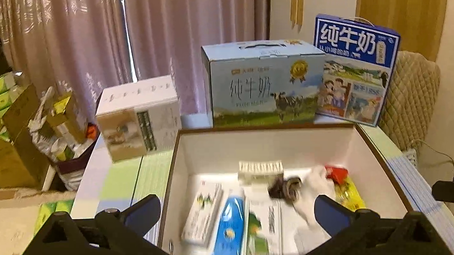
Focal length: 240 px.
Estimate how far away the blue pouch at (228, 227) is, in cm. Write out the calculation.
Actual size ≈ 4.4 cm
Endpoints: (217, 226), (244, 229)
Size in pixels = √((244 − 217)² + (229 − 226)²) = 27 px
Distance = focal length × actual size / size in pixels = 240 × 4.4 / 27 = 39.1 cm
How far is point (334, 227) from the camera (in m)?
0.104
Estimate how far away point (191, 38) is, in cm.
133.2
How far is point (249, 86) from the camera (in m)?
0.502
